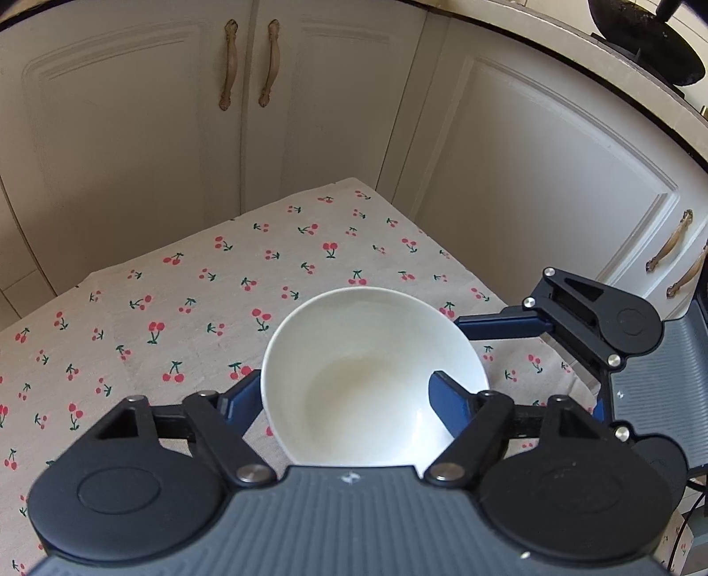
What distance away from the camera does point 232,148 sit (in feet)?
1.54

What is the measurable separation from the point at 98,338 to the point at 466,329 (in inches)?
9.46

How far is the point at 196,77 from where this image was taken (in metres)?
0.34

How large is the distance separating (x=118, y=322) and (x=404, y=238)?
0.25 m

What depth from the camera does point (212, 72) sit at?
0.35 metres

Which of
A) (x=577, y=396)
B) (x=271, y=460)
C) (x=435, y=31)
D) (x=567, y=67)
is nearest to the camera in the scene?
(x=271, y=460)

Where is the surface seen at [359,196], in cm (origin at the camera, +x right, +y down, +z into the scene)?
(0.9, -10.2, 32.4)

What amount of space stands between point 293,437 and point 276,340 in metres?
0.04

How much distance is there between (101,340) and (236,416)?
151mm

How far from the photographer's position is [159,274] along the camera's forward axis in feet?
0.72

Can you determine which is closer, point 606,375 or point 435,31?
point 606,375

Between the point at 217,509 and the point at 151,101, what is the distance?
46.4cm

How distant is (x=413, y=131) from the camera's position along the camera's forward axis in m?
0.66

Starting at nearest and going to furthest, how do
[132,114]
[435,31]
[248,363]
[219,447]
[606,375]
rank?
[219,447], [606,375], [248,363], [132,114], [435,31]

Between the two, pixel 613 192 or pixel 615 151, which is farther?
pixel 613 192

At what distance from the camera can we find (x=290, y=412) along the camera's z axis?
144 millimetres

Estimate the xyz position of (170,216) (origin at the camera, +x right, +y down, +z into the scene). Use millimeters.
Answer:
(-295, -132, 472)

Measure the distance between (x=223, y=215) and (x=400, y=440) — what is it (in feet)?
1.71

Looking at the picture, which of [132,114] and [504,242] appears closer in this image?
[132,114]

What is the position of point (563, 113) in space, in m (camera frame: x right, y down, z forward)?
(0.360, -0.312, 0.407)

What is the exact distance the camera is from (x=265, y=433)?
171 mm

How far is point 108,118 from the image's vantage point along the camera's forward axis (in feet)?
0.94

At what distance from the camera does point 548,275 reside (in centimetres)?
17.5
